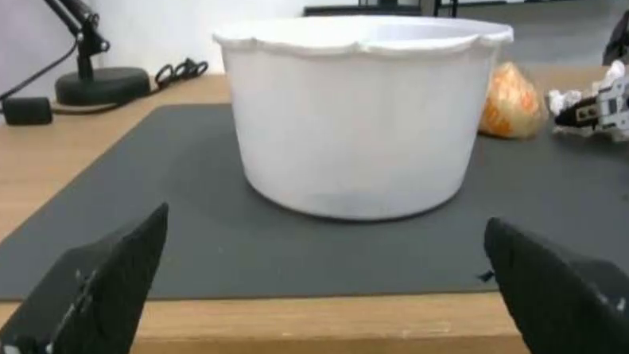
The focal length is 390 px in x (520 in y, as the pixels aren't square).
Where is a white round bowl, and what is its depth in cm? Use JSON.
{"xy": [358, 114], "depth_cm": 22.3}
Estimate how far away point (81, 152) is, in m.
0.396
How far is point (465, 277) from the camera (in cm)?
21.6
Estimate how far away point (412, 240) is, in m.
0.247
